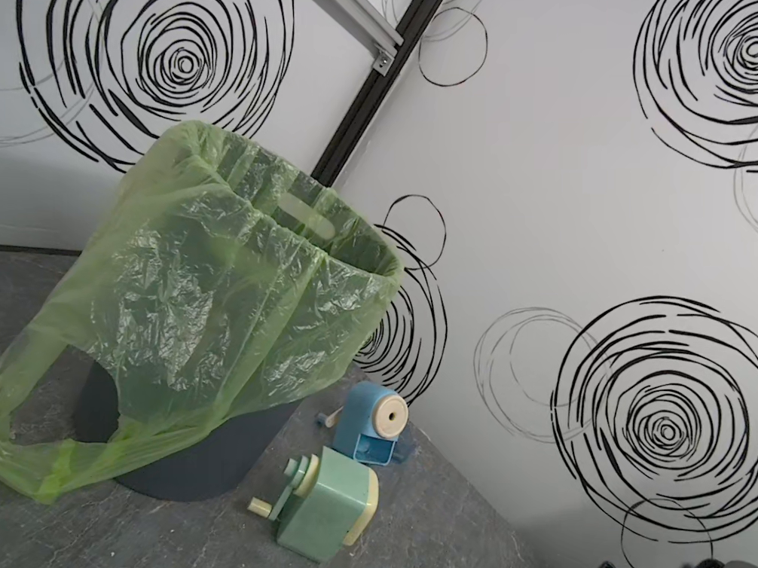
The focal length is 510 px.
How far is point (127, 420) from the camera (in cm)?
30.0
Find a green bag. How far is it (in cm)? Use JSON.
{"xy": [224, 294], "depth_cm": 31.5}
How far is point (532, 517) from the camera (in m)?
0.784
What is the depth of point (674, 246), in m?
0.697
